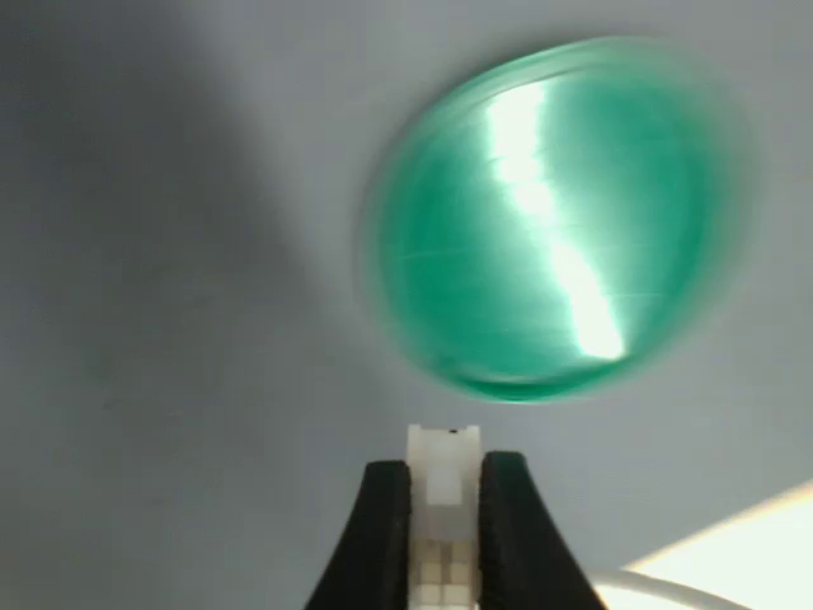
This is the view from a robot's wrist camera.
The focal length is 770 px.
the green lid measured width: 9.8 cm
